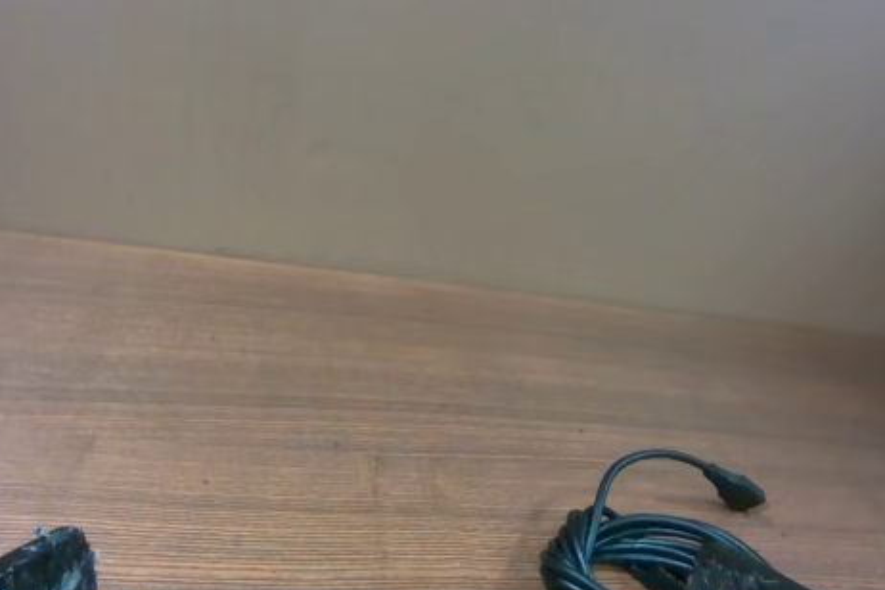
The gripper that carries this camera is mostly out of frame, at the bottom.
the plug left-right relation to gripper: right
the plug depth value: 40.1 centimeters
